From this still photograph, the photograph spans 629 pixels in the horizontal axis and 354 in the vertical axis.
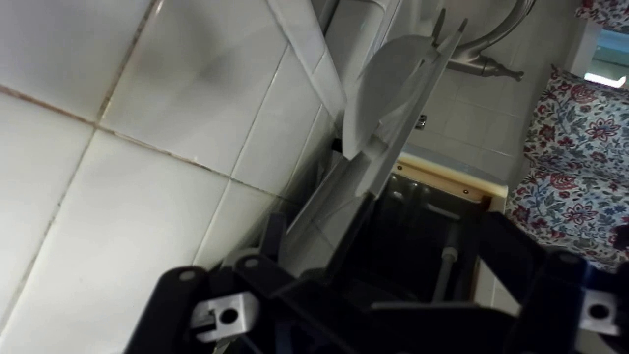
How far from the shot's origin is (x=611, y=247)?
33.02 inches

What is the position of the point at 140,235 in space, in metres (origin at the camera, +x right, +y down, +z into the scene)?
(-0.087, 0.027, 0.177)

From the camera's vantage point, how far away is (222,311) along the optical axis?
0.113 metres

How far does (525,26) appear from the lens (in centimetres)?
97.3

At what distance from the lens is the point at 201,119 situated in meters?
0.188

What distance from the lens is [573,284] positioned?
0.095 meters

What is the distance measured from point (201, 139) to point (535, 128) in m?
0.973

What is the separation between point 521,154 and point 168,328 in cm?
105.3

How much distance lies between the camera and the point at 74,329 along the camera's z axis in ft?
0.525

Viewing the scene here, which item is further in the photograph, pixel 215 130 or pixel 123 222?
pixel 215 130

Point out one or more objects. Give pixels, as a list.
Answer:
- oven door (319,241)

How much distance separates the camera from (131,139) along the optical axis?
15.1cm

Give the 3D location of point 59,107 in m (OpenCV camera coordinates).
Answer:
(-0.085, -0.024, 0.120)

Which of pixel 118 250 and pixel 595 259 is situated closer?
pixel 118 250

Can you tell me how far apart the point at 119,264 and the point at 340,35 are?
356 mm

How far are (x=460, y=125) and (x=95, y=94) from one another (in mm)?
1017

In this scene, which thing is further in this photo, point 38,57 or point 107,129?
point 107,129

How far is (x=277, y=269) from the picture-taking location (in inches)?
4.41
